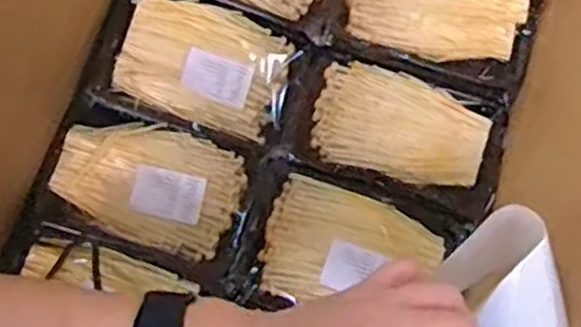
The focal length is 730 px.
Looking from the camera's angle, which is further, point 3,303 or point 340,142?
point 340,142

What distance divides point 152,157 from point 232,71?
10.6 centimetres

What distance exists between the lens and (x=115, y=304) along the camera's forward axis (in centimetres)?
38.8

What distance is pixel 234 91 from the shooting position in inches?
25.93

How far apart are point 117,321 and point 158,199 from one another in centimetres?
25.0

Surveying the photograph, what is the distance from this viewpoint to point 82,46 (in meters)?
0.631

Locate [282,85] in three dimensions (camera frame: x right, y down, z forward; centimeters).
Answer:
(-0.7, -7.3, 67.5)

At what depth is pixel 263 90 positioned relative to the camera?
26.32 inches

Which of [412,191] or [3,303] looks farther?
[412,191]

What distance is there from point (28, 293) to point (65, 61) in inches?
10.84

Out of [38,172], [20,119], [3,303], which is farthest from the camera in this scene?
[38,172]

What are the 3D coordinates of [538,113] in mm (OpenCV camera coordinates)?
(209, -43, 633)

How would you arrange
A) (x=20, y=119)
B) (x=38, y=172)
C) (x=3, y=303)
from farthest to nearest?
(x=38, y=172) → (x=20, y=119) → (x=3, y=303)

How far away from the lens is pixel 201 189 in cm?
63.3

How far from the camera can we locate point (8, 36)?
49.9cm

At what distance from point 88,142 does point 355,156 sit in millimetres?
233

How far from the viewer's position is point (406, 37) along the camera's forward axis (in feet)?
2.231

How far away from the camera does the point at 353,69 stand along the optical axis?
0.678 m

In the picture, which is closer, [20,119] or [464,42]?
[20,119]

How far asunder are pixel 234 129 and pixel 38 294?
30.7 cm

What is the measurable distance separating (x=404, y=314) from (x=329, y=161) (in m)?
0.295

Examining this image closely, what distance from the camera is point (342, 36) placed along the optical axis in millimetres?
672

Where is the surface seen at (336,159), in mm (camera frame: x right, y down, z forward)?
(40, -4, 647)
